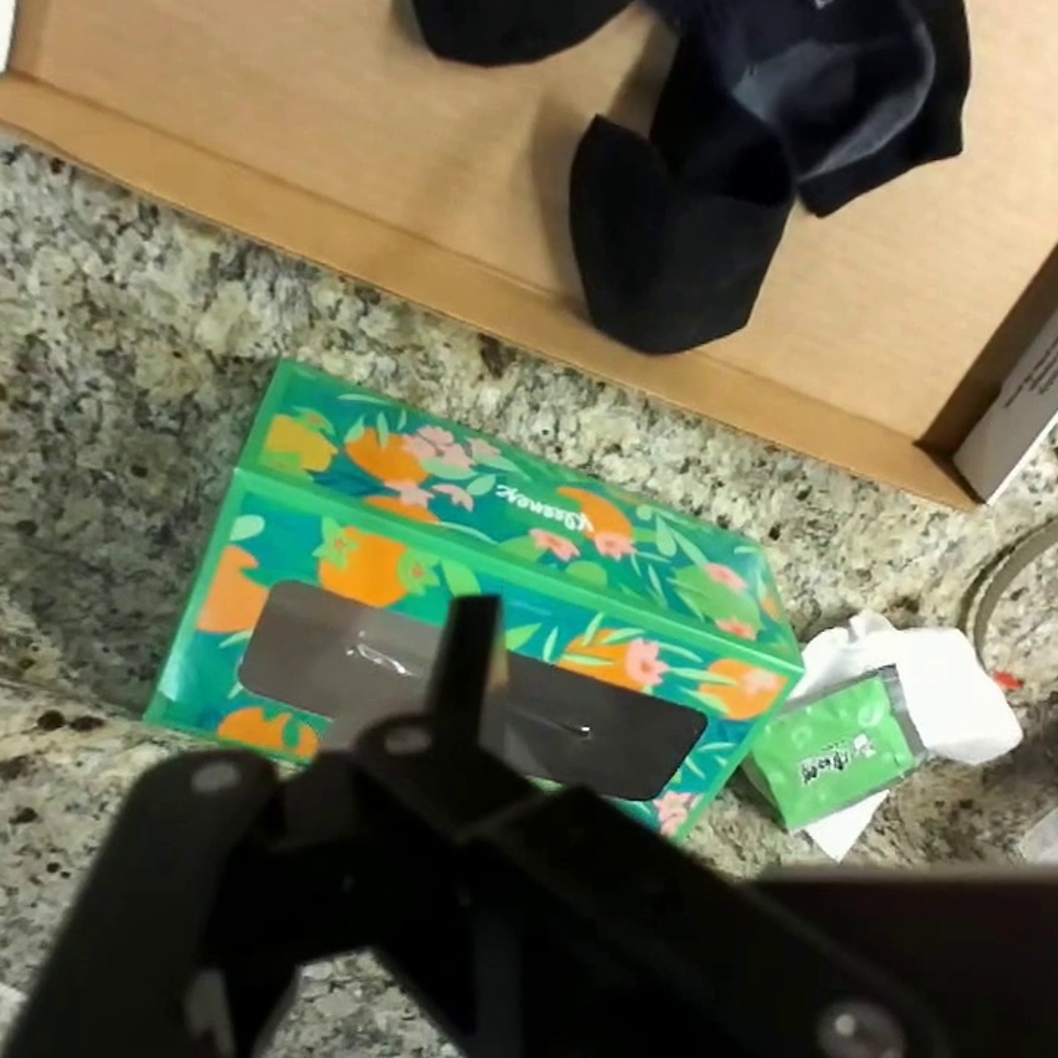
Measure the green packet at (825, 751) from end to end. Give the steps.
Physical size ≈ 8.0 cm
Endpoints: (754, 784), (905, 715)
Size in pixels = sqrt((905 - 754)^2 + (784 - 715)^2) = 166 px
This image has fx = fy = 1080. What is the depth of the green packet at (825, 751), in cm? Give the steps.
Depth = focal length * physical size / size in pixels = 1080 * 8.0 / 166 = 52.0 cm
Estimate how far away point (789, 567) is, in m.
0.508
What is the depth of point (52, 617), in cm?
43.9
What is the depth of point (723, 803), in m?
0.543
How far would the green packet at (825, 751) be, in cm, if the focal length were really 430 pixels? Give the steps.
Depth = focal length * physical size / size in pixels = 430 * 8.0 / 166 = 20.7 cm
